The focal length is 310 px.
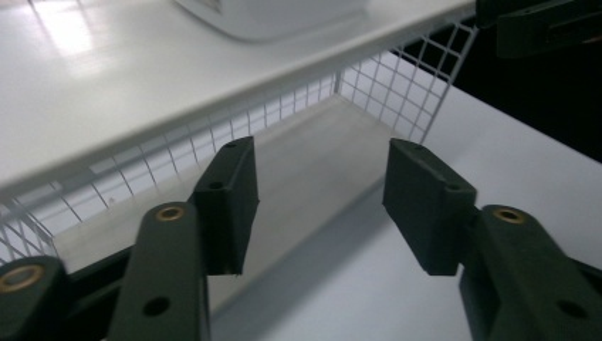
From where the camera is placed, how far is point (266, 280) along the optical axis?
28.7 cm

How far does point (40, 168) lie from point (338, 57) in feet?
0.474

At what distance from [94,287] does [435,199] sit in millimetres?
83

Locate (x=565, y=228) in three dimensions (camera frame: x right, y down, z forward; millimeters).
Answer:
(309, 67, 357)

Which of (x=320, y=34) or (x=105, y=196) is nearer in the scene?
(x=320, y=34)

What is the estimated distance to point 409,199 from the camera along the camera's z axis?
0.095m

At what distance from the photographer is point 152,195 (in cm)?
32.4

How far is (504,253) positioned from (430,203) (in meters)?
0.024

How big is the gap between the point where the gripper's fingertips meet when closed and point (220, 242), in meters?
0.046

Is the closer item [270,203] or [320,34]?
[320,34]

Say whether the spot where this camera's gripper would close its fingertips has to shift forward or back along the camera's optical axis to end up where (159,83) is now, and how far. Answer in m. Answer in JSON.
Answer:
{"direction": "forward", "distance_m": 0.028}

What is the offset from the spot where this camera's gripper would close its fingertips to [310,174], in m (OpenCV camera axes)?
(0.001, 0.002, 0.248)

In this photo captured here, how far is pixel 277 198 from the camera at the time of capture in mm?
332

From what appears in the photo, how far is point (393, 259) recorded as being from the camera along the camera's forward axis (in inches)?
12.28

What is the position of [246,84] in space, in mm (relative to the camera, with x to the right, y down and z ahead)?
(-26, -40, 144)

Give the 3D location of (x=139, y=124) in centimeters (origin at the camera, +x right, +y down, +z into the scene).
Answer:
(-6.3, -1.8, 12.0)

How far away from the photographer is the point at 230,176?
0.083 meters

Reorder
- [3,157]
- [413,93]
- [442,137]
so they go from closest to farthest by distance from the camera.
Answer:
1. [3,157]
2. [442,137]
3. [413,93]

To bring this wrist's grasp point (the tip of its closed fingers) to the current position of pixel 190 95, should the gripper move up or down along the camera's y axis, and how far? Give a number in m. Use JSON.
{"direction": "up", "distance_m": 0.035}

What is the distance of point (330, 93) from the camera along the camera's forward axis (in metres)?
0.472

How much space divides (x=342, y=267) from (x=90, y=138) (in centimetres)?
24.7

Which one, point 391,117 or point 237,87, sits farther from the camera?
point 391,117

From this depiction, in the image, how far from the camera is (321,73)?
0.563 feet

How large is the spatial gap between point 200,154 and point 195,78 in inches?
9.43

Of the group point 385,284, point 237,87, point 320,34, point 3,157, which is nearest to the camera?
point 3,157

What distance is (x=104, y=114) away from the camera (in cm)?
12.3

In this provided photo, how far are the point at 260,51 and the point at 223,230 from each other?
11.6cm
